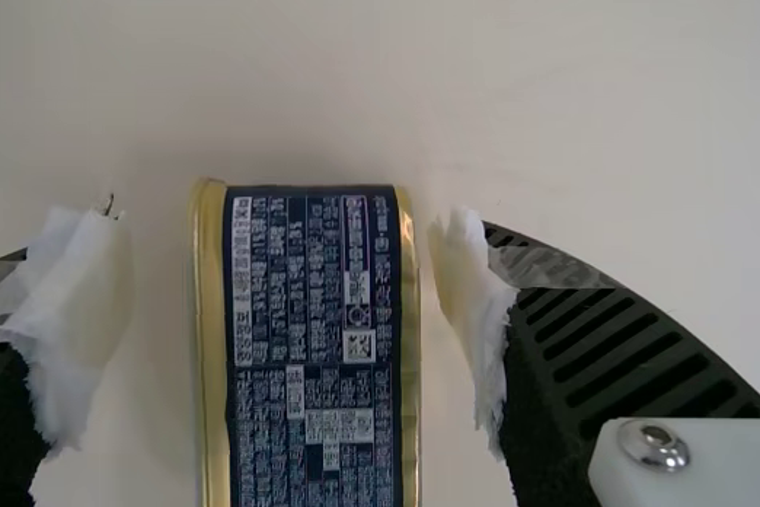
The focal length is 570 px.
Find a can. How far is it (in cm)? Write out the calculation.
Location: (305, 280)
Endpoints: (196, 384), (420, 379)
Size in the image = √((420 - 196)² + (384 - 379)²) = 224 px
Physical size ≈ 5.1 cm
Distance = focal length · physical size / size in the image = 570 · 5.1 / 224 = 13.0 cm
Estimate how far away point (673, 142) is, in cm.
18.0
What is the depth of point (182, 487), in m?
0.19
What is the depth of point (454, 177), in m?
0.18
